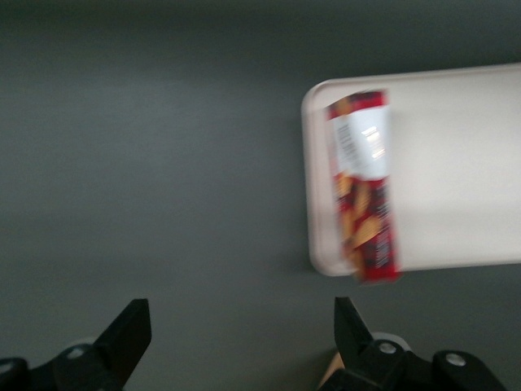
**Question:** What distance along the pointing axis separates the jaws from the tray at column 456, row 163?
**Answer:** approximately 11.0 inches

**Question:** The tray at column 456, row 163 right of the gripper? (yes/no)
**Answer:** yes

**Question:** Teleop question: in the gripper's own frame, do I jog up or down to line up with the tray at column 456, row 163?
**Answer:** up

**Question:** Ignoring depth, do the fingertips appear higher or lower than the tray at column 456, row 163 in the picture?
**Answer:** lower

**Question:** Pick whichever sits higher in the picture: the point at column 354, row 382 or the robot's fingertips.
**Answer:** the robot's fingertips

